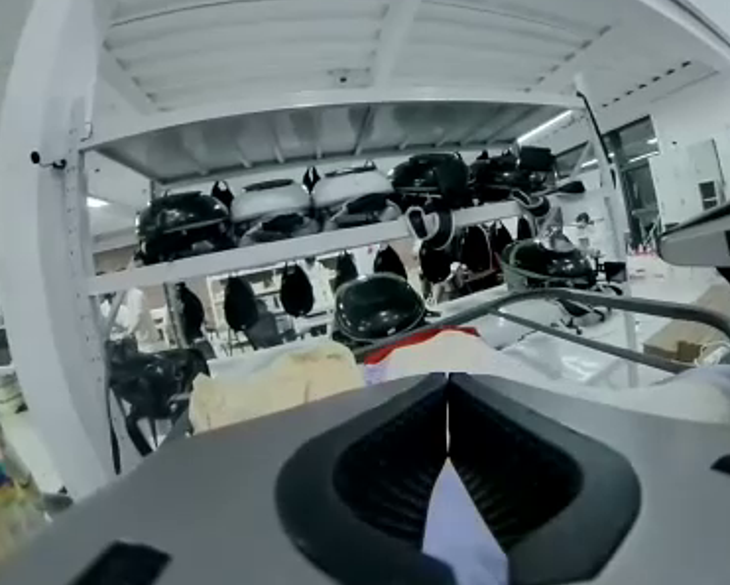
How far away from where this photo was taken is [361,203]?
0.84 meters

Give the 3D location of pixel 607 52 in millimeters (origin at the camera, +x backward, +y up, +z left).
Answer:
(-1596, 2229, -2208)

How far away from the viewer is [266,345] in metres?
3.10

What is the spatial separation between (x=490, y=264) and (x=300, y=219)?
108.2cm

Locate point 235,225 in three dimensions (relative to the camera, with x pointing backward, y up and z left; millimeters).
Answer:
(-958, 204, 429)

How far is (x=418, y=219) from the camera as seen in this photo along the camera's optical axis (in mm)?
849

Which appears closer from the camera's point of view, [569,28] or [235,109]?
[235,109]

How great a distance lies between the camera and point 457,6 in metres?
1.34

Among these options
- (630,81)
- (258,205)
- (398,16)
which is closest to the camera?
(258,205)

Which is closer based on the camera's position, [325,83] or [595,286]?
[595,286]

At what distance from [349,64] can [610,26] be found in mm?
2329

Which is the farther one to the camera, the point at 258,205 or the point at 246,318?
the point at 246,318

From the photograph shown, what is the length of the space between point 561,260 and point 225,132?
54.47 inches

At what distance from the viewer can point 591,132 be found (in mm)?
929

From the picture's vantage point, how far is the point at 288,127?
97.7 centimetres

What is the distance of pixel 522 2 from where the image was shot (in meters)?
1.24

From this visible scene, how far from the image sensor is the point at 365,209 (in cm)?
85.0

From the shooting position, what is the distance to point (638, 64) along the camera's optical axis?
5.547ft

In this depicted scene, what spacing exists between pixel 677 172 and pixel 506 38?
8.986 feet

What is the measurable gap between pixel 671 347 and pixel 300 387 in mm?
2647

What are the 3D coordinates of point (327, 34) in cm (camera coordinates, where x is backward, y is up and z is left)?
(-160.8, 173.0, 35.9)

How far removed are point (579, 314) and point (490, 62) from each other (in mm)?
2449

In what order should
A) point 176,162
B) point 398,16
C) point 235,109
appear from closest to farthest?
point 235,109 < point 176,162 < point 398,16
